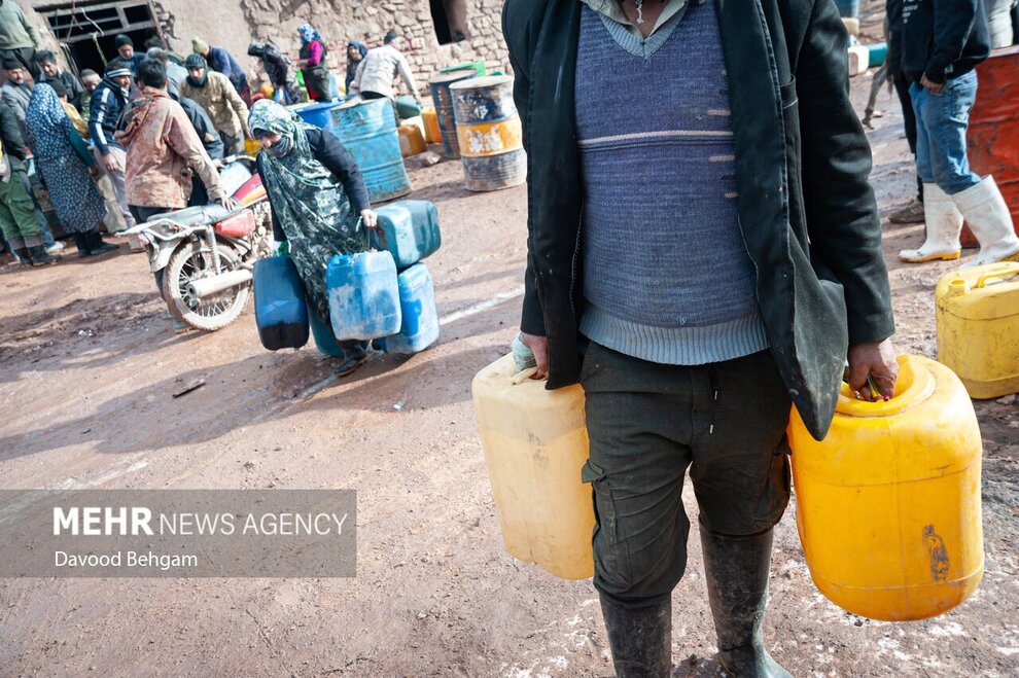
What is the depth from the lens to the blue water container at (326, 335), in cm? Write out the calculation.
Opposite edges: (310, 311), (334, 357)
Actual size across the view: about 33.1 cm
Apparent size = sqrt((334 - 310)^2 + (357 - 311)^2) = 52 px
Focal length: about 790 px
Depth = focal length * actual size / apparent size = 790 * 33.1 / 52 = 502.9 cm
